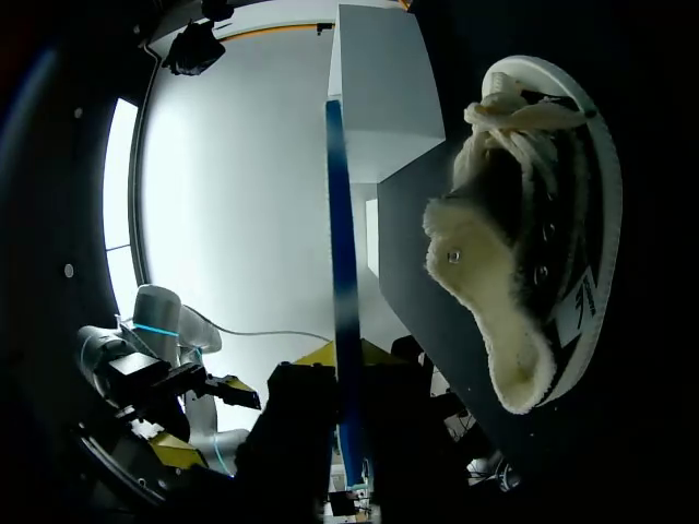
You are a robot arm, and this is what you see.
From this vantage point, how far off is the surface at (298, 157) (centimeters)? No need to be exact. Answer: ~135 cm
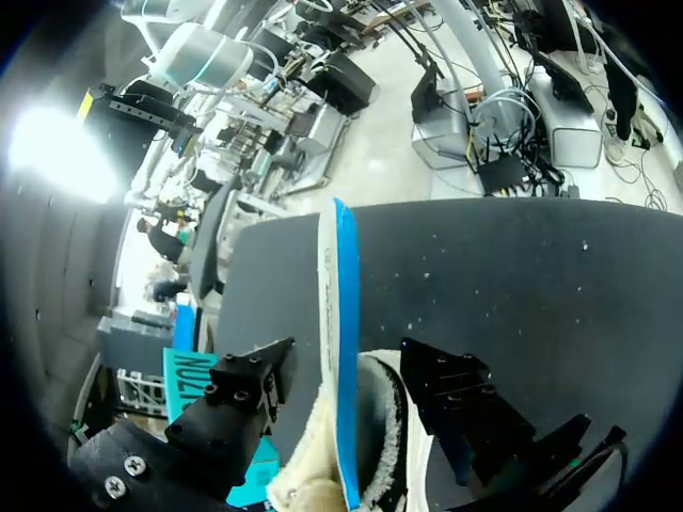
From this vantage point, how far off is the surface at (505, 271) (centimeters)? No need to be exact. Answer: ~13 cm
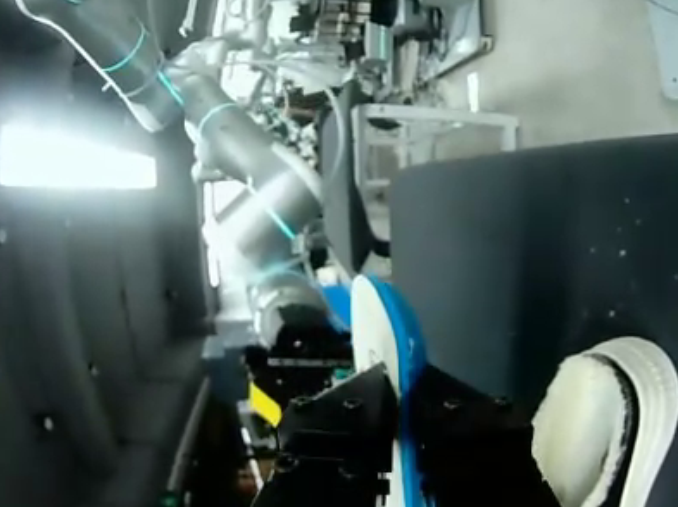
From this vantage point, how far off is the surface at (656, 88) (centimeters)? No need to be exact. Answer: ~61 cm
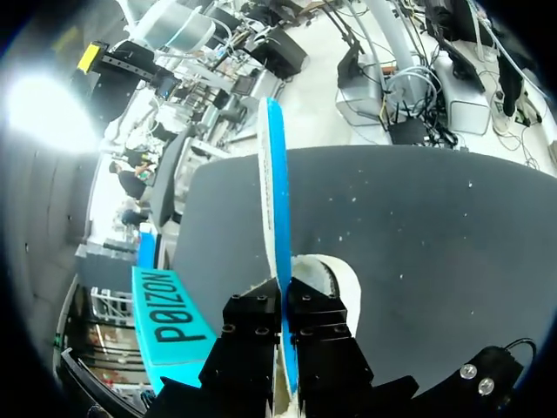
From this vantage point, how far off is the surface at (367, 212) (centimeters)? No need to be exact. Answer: ~17 cm
